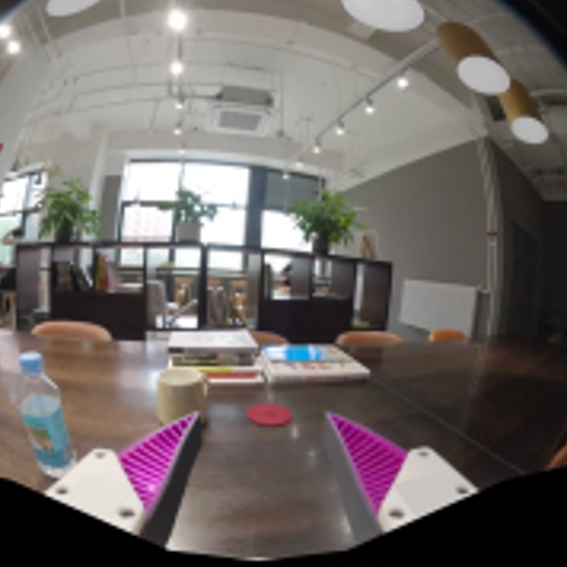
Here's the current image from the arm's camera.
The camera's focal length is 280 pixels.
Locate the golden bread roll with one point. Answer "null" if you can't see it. null
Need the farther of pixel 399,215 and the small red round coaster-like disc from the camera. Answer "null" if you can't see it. pixel 399,215
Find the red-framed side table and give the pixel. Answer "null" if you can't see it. null
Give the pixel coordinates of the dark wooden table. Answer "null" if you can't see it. 253,488
